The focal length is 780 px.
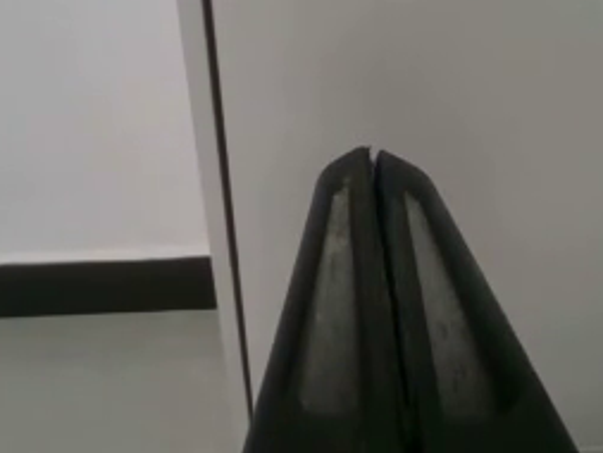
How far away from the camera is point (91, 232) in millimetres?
733

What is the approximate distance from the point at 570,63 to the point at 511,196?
7.0 centimetres

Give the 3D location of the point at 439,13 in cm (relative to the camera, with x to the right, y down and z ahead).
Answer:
(5.1, -8.0, 29.1)

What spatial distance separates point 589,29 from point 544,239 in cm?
11.3

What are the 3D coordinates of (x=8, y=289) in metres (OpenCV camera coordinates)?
(-0.284, 0.060, 0.762)

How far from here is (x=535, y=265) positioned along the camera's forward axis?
0.39m

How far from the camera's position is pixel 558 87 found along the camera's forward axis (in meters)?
0.32

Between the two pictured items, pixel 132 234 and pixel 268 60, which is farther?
pixel 132 234

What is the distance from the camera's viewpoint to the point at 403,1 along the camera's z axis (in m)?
0.28

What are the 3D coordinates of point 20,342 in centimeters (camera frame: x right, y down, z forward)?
(-27.5, 11.2, 77.1)

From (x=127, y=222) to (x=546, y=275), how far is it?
0.44 m

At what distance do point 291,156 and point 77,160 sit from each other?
398 millimetres

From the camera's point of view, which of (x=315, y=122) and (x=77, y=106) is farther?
(x=77, y=106)

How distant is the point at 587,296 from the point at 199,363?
43.0 cm

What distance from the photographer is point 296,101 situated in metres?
0.31

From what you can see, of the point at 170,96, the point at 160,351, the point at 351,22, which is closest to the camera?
the point at 351,22

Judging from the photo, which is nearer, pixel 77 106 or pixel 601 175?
pixel 601 175

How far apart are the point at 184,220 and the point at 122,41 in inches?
7.32

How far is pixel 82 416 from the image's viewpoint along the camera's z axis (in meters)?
0.71

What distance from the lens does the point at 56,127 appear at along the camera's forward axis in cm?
65.4

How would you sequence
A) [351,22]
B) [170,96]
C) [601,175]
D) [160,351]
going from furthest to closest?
[160,351], [170,96], [601,175], [351,22]

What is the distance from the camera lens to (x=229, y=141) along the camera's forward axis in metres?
0.32

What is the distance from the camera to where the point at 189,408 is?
0.72m
